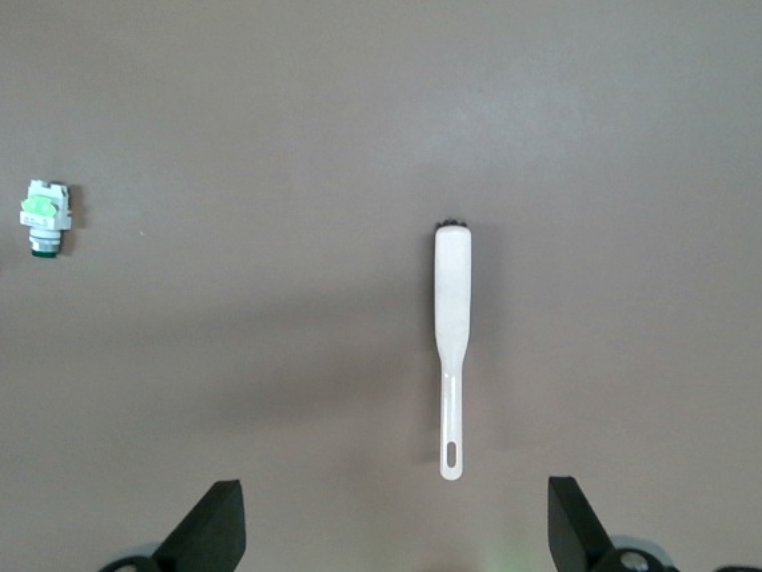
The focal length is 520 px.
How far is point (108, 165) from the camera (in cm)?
58.1
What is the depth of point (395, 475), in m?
0.659
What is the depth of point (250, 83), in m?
0.562
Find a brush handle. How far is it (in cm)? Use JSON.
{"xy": [451, 380], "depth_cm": 58.4}
